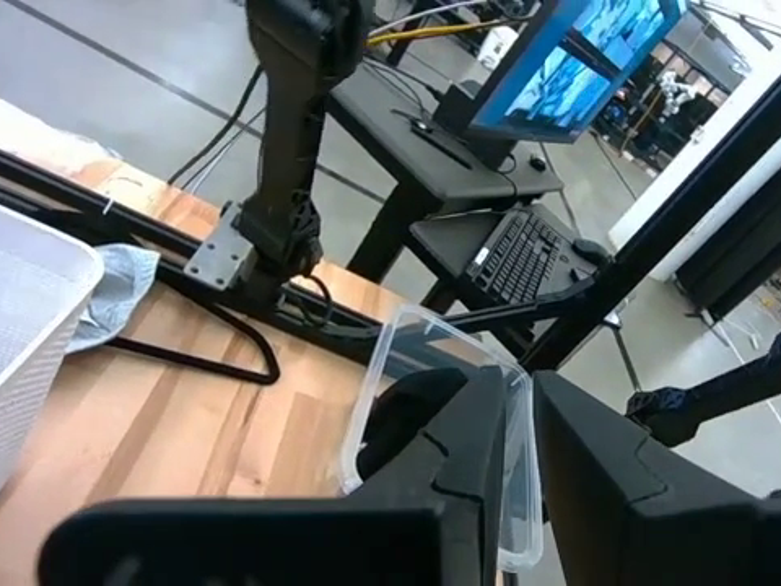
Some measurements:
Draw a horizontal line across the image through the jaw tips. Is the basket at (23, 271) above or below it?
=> Above.
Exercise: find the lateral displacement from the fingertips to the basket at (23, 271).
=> Left by 28.0 cm.
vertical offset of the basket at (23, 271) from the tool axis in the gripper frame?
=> Down by 3.6 cm.
